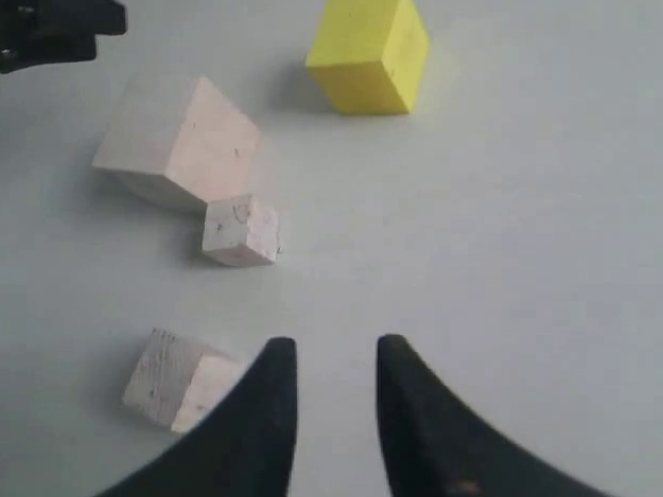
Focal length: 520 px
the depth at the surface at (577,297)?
287 mm

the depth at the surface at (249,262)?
390 mm

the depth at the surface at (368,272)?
350 mm

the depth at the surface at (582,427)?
268 mm

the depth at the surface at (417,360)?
103 mm

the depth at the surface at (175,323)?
414 mm

